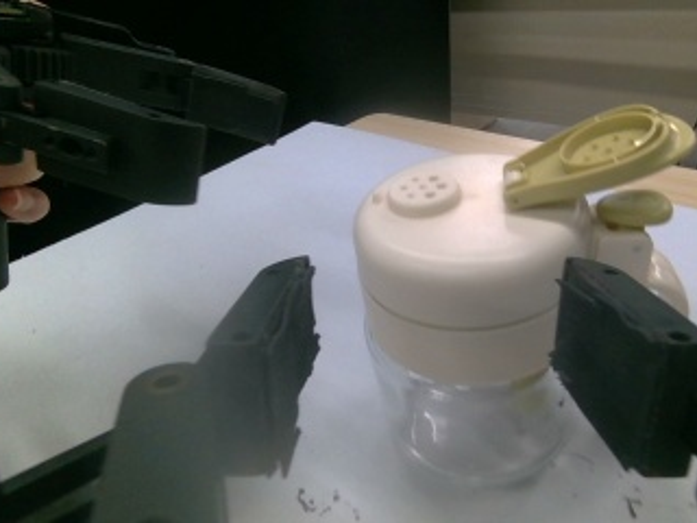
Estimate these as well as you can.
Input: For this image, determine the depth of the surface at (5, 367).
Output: 31.6cm
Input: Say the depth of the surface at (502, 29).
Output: 149.0cm
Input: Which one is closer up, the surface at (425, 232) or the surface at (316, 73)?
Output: the surface at (425, 232)
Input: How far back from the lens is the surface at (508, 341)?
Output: 13.5cm
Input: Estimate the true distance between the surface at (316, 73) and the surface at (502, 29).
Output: 84.8cm
